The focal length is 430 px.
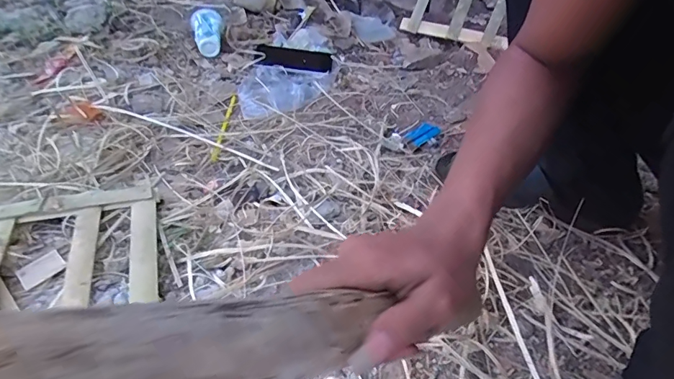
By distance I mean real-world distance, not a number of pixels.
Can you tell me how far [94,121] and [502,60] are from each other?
24.47 inches

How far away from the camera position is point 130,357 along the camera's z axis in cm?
12.4

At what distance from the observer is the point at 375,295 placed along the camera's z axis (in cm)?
24.7

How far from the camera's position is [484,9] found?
3.806ft

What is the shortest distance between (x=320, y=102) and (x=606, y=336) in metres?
0.56

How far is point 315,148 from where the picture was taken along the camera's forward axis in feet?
2.22

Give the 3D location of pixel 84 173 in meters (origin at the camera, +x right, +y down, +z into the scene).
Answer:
(-0.339, -0.022, 0.579)

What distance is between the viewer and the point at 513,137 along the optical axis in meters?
0.34

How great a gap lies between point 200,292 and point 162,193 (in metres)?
0.17

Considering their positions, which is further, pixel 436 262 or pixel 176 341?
pixel 436 262

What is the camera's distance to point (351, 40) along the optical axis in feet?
3.39

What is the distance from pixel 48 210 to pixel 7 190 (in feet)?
0.28

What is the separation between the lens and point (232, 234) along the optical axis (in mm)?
523

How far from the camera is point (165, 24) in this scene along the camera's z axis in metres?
1.01

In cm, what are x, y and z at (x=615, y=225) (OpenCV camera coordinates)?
(35.3, 4.6, 54.6)

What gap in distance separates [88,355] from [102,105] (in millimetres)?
719

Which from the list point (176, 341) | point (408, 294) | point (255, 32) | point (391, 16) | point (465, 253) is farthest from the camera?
point (391, 16)

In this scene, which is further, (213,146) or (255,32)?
(255,32)

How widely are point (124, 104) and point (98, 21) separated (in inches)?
14.73

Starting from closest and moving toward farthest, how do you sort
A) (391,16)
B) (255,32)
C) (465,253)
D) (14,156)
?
(465,253) → (14,156) → (255,32) → (391,16)

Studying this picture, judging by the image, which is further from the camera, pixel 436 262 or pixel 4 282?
pixel 4 282

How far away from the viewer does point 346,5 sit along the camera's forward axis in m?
1.30

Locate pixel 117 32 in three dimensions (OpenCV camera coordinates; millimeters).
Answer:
(-482, -345, 944)
